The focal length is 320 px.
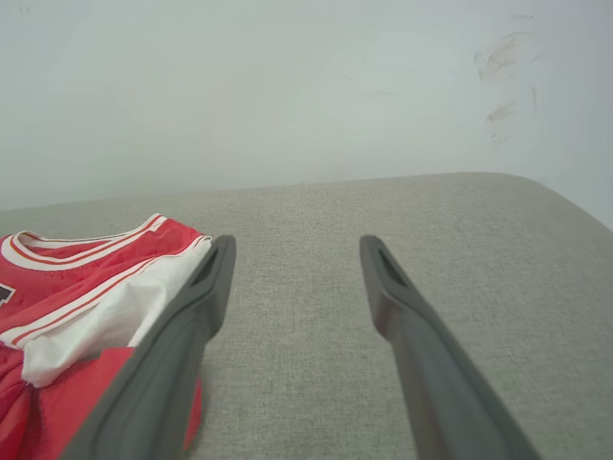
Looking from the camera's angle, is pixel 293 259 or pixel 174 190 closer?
pixel 293 259

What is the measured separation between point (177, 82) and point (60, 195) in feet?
1.21

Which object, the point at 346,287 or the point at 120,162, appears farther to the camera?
the point at 120,162

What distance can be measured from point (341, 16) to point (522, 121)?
0.36m

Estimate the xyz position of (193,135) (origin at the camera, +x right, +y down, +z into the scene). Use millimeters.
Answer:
(-204, -172, 557)

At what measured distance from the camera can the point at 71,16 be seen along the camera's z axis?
0.45 meters

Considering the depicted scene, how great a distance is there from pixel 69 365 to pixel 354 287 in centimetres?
19.8

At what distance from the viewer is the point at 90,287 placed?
0.724 ft

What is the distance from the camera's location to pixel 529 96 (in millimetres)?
529

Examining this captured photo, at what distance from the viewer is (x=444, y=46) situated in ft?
1.59

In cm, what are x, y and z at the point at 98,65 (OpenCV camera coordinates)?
(-34.2, -27.0, 48.7)

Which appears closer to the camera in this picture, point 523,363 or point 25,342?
point 25,342

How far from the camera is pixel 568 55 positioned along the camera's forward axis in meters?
0.49

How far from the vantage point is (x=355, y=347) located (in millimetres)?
209

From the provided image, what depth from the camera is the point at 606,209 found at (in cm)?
66.0

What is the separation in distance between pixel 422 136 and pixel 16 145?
76.7cm

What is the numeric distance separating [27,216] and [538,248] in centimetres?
61.0

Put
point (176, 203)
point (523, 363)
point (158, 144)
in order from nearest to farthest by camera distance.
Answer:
1. point (523, 363)
2. point (176, 203)
3. point (158, 144)

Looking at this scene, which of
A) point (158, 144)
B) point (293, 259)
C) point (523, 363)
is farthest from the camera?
point (158, 144)

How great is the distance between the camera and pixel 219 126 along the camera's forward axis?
21.62 inches

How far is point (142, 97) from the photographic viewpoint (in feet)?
1.70

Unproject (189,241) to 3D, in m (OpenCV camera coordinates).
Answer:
(-0.107, 0.011, 0.281)

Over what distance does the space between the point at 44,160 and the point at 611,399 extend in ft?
2.74
